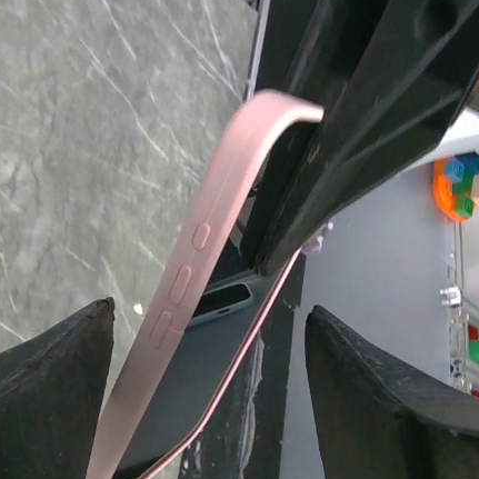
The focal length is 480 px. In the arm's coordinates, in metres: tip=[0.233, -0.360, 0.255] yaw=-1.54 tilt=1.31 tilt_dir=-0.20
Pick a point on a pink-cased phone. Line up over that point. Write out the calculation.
Pink-cased phone: at (270, 111)
Spot straight below the gripper: (209, 312)
Offset right in the image ~ -0.025 m (measured in the arm's xy plane; from this camera angle, the point appears right of the landing spot)
Offset up in the image ~ 0.033 m
Image right, in the arm's axes = (cos(yaw), sin(yaw)) = (cos(-1.54), sin(-1.54)) = (0.031, -1.000)
Image up, in the arm's axes = (-sin(yaw), cos(yaw)) = (1.000, 0.031)
Move = offset right * image right + offset up * image up = -0.025 * (0.031, -1.000) + 0.033 * (1.000, 0.031) = (0.032, 0.026) m
Target = tip + move = (0.233, -0.360) + (0.032, 0.026) = (0.265, -0.334) m
Length of the move = sqrt(0.032**2 + 0.026**2) = 0.041 m
Lined up already (within 0.02 m)? 0.041 >= 0.02, so no
